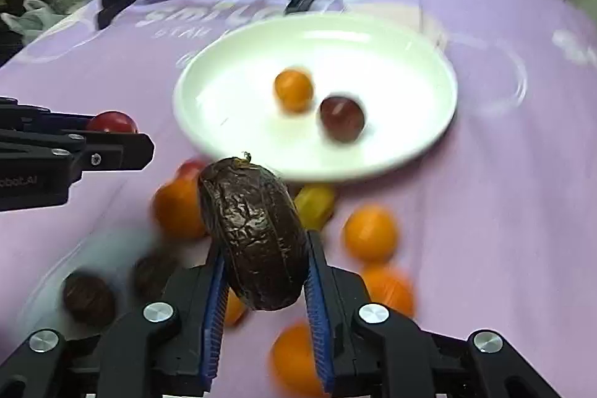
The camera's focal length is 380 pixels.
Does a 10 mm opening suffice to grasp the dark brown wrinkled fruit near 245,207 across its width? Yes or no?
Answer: No.
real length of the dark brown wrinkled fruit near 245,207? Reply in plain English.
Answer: Roughly 44 mm at its longest.
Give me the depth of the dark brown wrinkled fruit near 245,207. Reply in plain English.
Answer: It's roughly 94 mm from the lens.
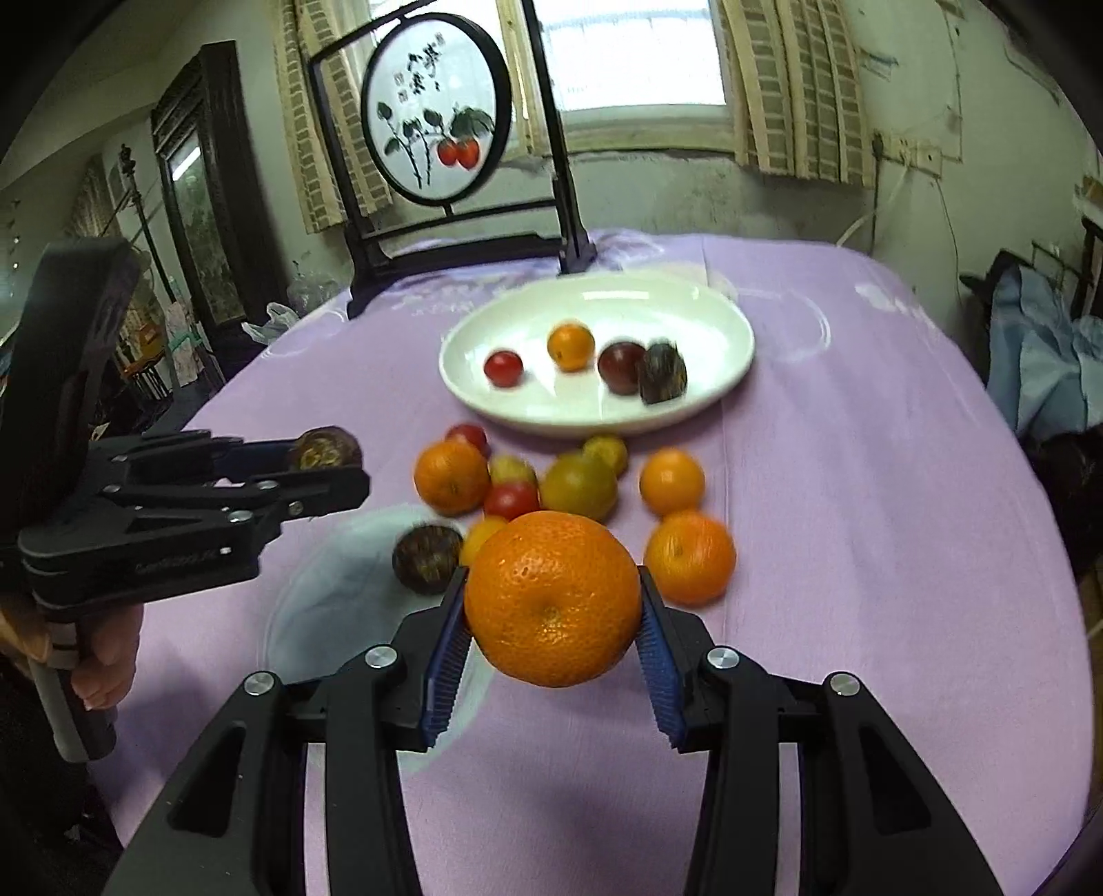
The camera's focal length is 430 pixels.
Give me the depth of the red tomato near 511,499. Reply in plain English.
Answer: It's roughly 226 mm from the lens.
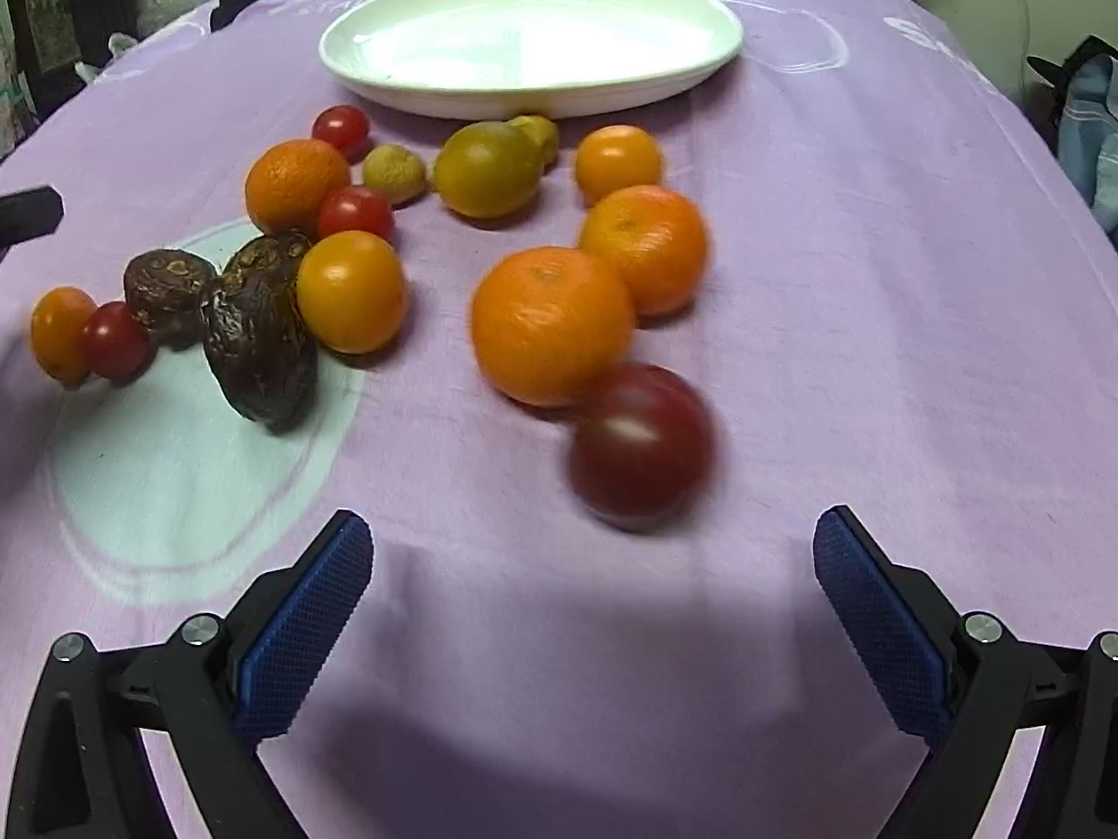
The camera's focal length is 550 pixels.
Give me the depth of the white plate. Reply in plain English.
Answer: It's roughly 312 mm from the lens.
